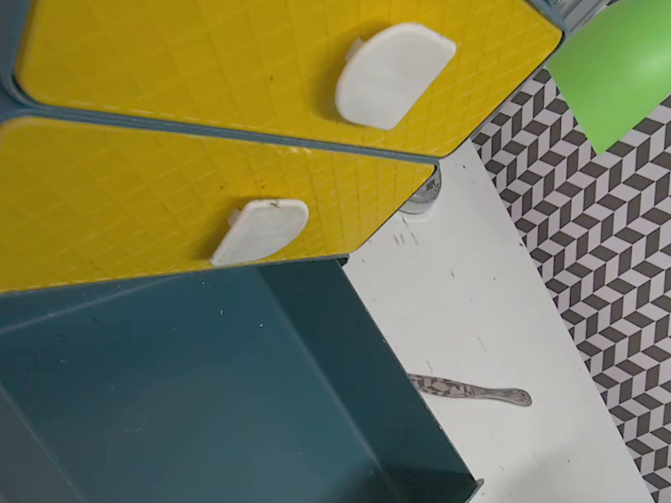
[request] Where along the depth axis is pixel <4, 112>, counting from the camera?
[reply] 12.7 centimeters, roughly.
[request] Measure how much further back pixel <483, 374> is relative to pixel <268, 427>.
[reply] Close to 18.4 centimeters.
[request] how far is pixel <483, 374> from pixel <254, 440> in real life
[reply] 27.4 centimeters
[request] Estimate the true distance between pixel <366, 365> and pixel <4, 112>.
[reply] Around 24.0 centimeters, point to point.
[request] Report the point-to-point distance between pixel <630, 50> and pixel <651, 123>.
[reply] Approximately 35.2 centimeters.
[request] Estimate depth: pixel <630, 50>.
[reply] It's 39.3 centimeters away.
